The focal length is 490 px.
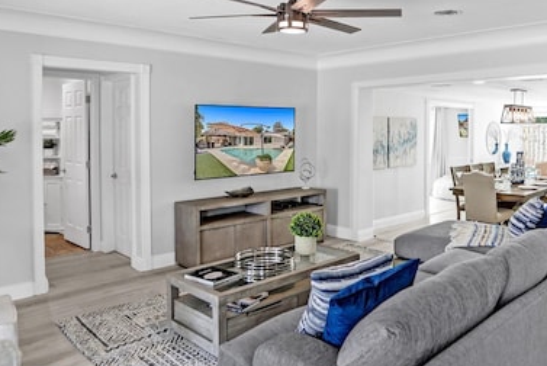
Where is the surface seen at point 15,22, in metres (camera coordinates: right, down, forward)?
(-2.17, -1.38, 4.38)

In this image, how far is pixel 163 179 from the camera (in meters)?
5.42

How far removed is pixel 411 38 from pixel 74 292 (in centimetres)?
414

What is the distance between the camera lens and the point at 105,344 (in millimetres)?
3626

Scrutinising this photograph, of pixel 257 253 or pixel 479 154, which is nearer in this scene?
pixel 257 253

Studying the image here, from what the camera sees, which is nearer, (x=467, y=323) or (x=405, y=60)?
(x=467, y=323)

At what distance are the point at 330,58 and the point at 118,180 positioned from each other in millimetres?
3029

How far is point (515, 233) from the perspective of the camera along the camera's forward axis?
12.3 feet

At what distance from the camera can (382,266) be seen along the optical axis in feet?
7.76

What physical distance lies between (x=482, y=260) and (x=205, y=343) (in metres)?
1.97

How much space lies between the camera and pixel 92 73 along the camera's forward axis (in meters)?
5.63

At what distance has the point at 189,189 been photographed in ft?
18.4

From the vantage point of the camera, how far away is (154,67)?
521cm

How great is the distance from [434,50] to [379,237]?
269 centimetres

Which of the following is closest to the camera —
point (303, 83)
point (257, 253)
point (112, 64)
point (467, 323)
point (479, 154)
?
point (467, 323)

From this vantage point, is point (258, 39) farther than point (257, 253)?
Yes

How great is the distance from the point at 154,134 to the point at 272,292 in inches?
97.1

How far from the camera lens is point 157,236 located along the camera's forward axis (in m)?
5.44

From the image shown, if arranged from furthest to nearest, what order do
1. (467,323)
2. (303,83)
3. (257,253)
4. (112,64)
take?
1. (303,83)
2. (112,64)
3. (257,253)
4. (467,323)

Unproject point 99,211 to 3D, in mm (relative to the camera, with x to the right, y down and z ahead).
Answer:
(-2038, 314, 6210)

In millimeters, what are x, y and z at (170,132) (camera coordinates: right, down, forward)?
(-1084, -551, 5416)

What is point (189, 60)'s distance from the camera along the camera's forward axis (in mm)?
5421

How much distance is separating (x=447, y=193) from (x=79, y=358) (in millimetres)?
8037
